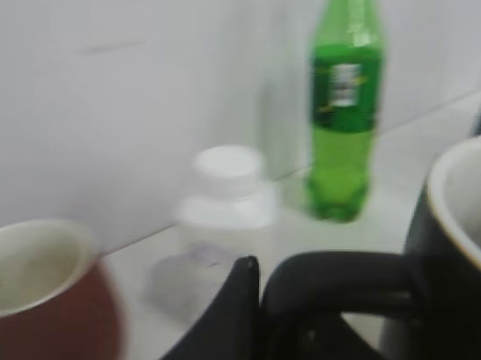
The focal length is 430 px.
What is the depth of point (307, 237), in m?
0.384
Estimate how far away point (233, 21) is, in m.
0.368
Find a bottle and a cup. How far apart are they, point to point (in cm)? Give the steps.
Bottle: pixel (348, 60), depth ≈ 33.3 cm
Cup: pixel (48, 322), depth ≈ 21.3 cm
Offset across the image ≈ 23.3 cm
Depth offset = 33.3 - 21.3 = 12.0 cm
Straight-line distance = sqrt(offset across the image^2 + depth offset^2) = sqrt(23.3^2 + 12.0^2) = 26.2 cm
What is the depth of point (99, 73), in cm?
30.9
